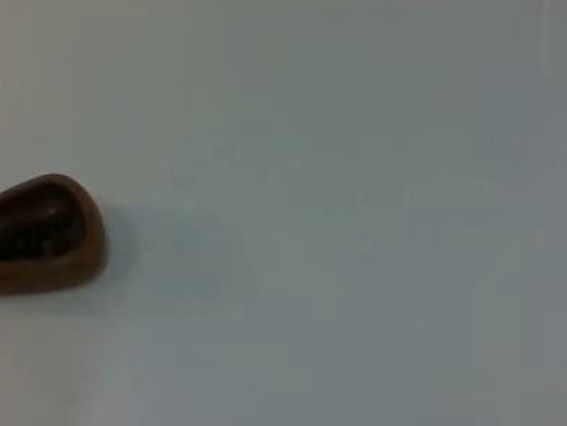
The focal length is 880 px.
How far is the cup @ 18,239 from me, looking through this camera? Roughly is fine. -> From the lens, the cup @ 18,239 is about 0.51 meters away.
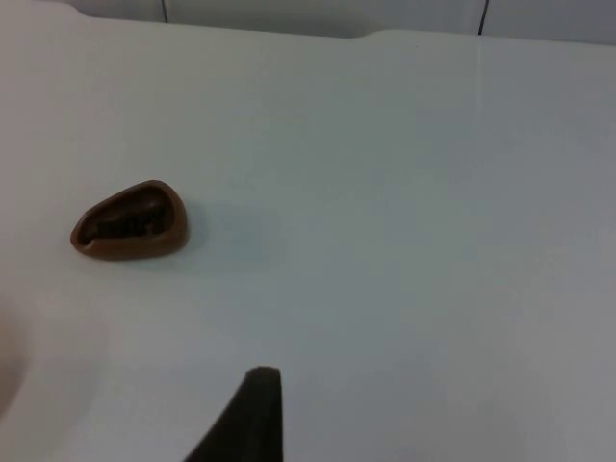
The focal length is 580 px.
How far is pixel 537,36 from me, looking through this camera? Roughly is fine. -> From the lens, pixel 537,36 is about 0.70 meters away.
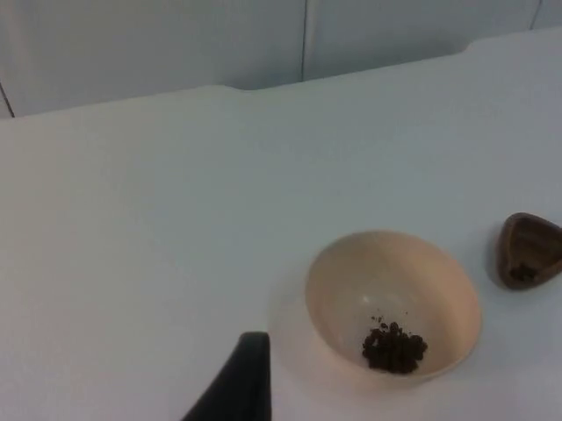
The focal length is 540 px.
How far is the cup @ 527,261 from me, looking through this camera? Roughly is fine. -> From the lens, the cup @ 527,261 is about 0.55 meters away.
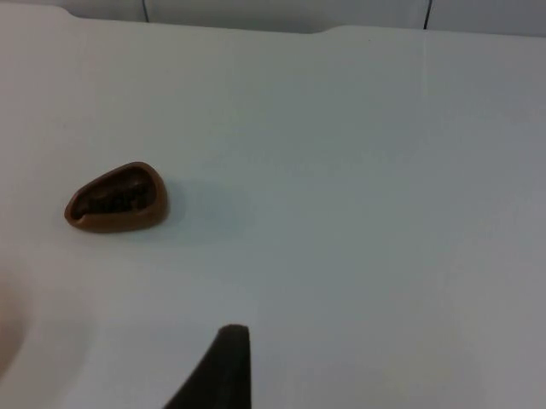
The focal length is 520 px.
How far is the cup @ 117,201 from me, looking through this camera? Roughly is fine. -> From the lens, the cup @ 117,201 is about 0.51 meters away.
